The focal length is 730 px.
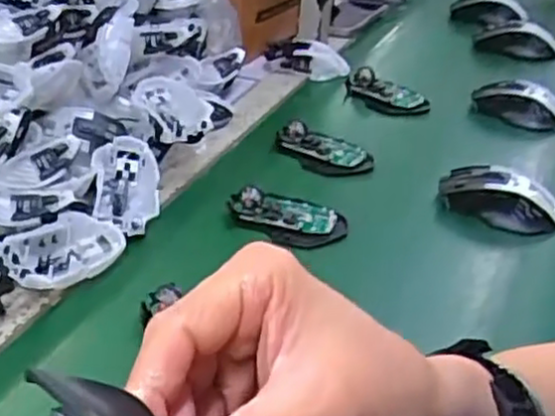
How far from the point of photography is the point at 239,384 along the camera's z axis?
9.48 inches

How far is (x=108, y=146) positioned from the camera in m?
0.719

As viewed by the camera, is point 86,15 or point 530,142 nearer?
point 86,15

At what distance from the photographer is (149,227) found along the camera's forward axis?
69.0cm

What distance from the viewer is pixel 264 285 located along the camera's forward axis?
226 millimetres

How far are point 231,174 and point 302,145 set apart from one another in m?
0.085

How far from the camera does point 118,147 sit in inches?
28.61

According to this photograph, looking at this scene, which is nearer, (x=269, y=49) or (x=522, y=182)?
(x=522, y=182)

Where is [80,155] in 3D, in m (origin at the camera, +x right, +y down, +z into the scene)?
(-0.195, -0.053, 0.702)

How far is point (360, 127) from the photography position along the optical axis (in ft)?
2.967

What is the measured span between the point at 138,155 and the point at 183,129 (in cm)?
5.7

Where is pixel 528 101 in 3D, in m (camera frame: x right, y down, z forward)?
(0.286, -0.123, 0.901)

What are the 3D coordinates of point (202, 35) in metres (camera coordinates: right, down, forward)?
(-0.092, -0.210, 0.878)

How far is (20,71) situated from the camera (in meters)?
0.662

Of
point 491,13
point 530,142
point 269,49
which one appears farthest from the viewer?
point 491,13

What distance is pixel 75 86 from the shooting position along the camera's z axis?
0.746 m

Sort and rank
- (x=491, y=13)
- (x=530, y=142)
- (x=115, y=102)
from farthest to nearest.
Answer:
1. (x=491, y=13)
2. (x=530, y=142)
3. (x=115, y=102)

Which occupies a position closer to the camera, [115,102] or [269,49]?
[115,102]

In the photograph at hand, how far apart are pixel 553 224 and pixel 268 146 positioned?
0.302 meters

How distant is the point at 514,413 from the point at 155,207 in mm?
454

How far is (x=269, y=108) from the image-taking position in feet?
3.007

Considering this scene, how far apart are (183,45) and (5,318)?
40.8 cm

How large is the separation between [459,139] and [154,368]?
76.4cm
